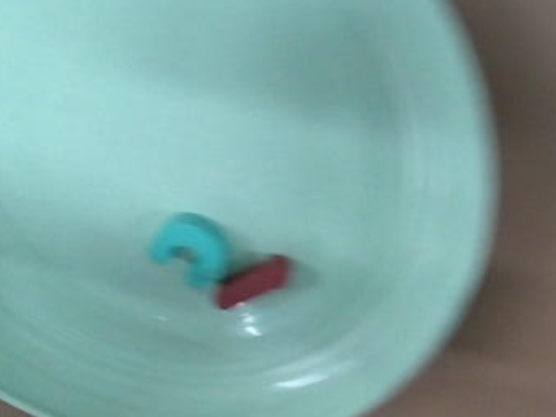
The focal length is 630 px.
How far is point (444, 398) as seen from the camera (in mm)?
229

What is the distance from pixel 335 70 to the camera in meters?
0.176

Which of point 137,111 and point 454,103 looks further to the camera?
point 137,111

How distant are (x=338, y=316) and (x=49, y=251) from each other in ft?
0.324

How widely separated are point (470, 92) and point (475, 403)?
0.127m

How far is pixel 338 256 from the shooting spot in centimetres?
20.2

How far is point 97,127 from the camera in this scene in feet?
0.644

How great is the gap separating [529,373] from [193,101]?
5.89 inches

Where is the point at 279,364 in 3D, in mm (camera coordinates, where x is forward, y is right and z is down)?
(221, 1, 55)

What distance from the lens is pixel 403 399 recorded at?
23.2cm

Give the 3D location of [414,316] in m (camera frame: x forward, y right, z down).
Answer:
(0.195, 0.043, 0.034)

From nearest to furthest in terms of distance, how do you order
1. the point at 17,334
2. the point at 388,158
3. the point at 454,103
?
the point at 454,103, the point at 388,158, the point at 17,334

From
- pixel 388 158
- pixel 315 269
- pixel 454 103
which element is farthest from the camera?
pixel 315 269

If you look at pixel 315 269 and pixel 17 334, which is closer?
pixel 315 269

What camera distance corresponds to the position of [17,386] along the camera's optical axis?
8.91 inches

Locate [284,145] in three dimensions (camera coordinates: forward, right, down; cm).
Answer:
(18.9, 0.2, -1.8)

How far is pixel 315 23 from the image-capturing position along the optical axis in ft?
0.560

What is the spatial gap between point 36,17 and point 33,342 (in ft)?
0.368

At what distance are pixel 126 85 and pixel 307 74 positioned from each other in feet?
0.173

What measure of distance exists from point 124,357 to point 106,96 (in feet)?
0.314

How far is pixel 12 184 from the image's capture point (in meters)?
0.209

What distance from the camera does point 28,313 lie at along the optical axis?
0.750 ft

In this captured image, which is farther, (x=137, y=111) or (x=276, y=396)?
(x=276, y=396)
